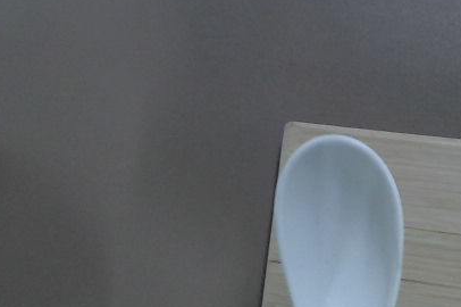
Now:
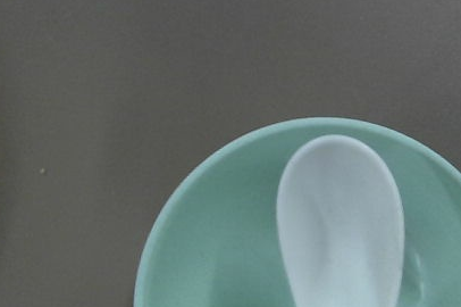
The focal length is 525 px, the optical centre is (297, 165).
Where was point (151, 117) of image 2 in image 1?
out of view
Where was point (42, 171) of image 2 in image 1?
out of view
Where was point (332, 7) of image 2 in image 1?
out of view
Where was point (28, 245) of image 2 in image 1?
out of view
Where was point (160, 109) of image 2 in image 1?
out of view
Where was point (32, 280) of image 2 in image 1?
out of view
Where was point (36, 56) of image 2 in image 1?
out of view
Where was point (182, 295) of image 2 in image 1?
out of view
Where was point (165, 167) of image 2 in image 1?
out of view
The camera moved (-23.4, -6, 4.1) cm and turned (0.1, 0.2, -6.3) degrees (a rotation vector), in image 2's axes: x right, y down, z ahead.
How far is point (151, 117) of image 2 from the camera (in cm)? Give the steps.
Same point in image 1: out of view, so can't triangulate
Estimated depth ≈ 25.1 cm
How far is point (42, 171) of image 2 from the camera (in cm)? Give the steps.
Same point in image 1: out of view, so can't triangulate
Estimated depth ≈ 25.4 cm
